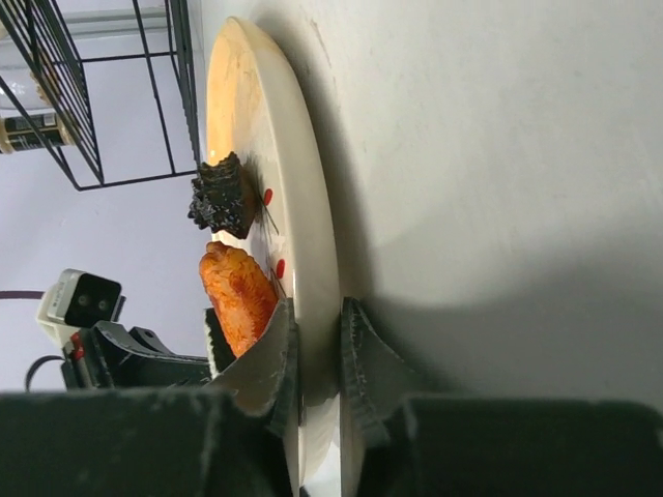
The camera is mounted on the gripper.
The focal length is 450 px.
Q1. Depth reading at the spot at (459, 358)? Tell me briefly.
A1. About 83 millimetres.

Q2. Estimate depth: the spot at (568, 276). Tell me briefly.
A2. 54 millimetres, roughly.

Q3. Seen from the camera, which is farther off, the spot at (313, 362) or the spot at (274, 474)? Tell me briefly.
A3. The spot at (313, 362) is the farther one.

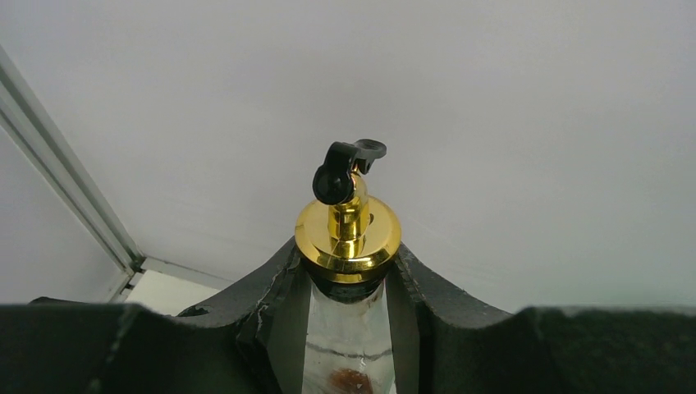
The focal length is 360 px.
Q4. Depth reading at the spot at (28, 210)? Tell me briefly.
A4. About 415 millimetres.

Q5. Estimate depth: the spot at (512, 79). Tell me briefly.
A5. 235 millimetres, roughly.

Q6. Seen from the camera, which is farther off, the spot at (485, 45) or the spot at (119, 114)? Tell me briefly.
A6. The spot at (119, 114) is the farther one.

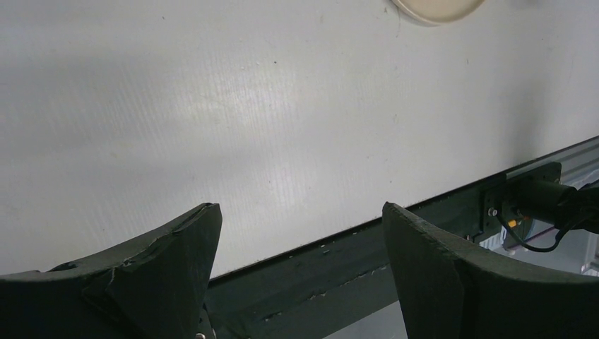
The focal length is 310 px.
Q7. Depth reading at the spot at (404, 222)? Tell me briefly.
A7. About 118 millimetres.

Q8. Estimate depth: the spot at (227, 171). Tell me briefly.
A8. 286 millimetres, roughly.

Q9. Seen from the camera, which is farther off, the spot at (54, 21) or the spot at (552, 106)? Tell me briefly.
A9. The spot at (552, 106) is the farther one.

